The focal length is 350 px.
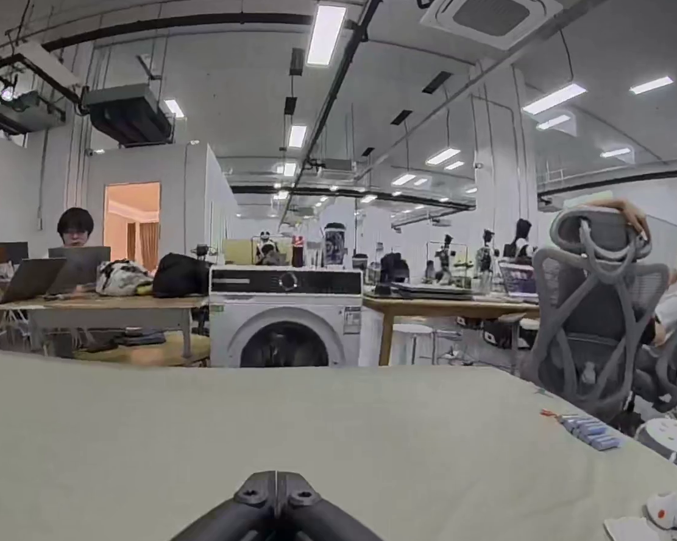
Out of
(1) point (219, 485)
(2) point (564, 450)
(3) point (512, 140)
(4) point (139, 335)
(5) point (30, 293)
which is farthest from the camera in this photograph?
(3) point (512, 140)

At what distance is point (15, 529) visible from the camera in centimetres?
18.0

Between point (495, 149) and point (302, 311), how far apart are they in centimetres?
640.2

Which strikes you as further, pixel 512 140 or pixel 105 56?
pixel 512 140

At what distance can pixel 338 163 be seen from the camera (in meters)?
8.522

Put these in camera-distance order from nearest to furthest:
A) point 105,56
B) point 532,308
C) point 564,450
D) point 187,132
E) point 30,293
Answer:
point 564,450, point 30,293, point 532,308, point 105,56, point 187,132

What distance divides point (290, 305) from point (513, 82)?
24.564ft

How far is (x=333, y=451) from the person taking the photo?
19.59 inches

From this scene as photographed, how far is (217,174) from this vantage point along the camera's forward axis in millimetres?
6804

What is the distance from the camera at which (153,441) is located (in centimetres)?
45.6

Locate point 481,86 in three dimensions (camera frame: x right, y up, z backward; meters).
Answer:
(2.990, 3.775, -6.194)

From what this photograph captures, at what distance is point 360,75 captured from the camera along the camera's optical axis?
711.8cm

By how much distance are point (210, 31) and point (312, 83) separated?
2.775 m

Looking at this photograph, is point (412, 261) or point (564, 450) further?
point (412, 261)

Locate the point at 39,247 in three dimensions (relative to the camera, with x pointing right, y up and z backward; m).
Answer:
(-4.952, 0.609, -4.350)

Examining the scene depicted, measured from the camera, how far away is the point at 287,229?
8.117 metres

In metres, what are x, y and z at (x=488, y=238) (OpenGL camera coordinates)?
(2.358, 0.555, -5.196)

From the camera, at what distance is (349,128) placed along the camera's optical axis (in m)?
8.677

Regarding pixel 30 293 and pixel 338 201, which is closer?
pixel 30 293

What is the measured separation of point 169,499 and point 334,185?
8.685 meters

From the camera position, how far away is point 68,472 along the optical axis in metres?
0.314

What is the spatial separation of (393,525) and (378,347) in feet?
3.791

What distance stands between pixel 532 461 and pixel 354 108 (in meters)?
9.193
